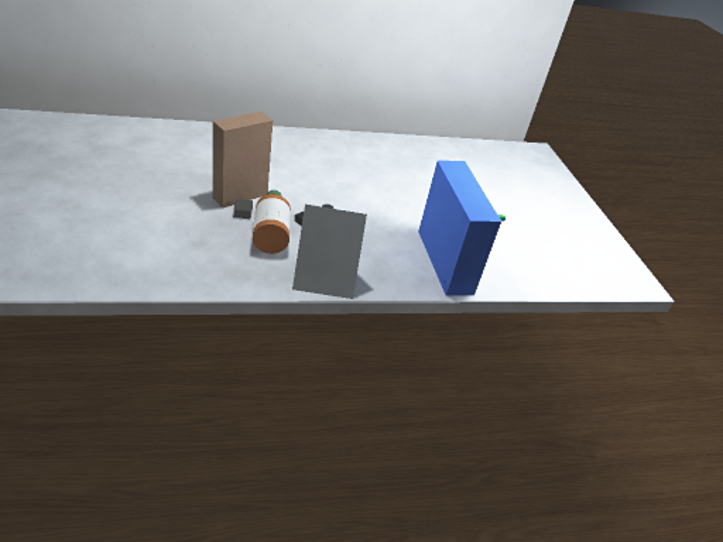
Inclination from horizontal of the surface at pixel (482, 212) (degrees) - 0 deg
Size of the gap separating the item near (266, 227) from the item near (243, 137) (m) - 0.040 m
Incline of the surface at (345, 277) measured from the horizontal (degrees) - 60 deg
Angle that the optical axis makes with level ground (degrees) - 39 deg
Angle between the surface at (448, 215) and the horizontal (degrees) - 90 deg
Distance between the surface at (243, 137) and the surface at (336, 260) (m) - 0.296 m
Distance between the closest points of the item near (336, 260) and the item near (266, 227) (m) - 0.027 m
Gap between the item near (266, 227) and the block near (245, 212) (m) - 0.012 m
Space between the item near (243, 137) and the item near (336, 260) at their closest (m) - 0.205 m
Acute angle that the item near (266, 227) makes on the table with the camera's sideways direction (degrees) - 86 deg
